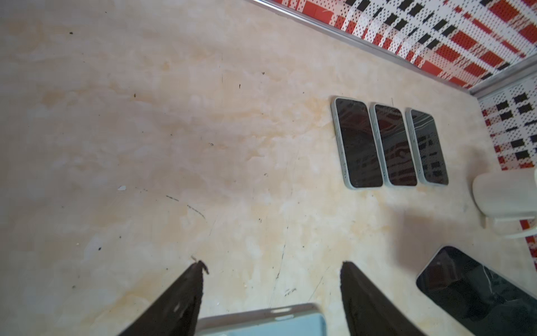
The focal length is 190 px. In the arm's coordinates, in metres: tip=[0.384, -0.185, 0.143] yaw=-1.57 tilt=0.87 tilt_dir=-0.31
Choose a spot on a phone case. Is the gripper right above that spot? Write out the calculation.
Phone case: pixel (334, 110)
Going straight down, the gripper lands at: (230, 256)
Error right in the image ≈ 0.157 m
Error up in the image ≈ 0.206 m
Image right, in the arm's axes = (cos(yaw), sin(yaw)) = (cos(-1.57), sin(-1.57)) = (0.001, -1.000)
Image up, in the arm's axes = (-sin(yaw), cos(yaw)) = (1.000, 0.001)
Move = error right · image right + error up · image up = 0.157 · (0.001, -1.000) + 0.206 · (1.000, 0.001) = (0.206, -0.157) m
Target = tip + move = (0.384, -0.185) + (0.206, -0.157) = (0.590, -0.342) m
Length of the move = √(0.206² + (-0.157)²) = 0.259 m
Lined up (within 0.02 m)? 0.259 ≥ 0.02, so no
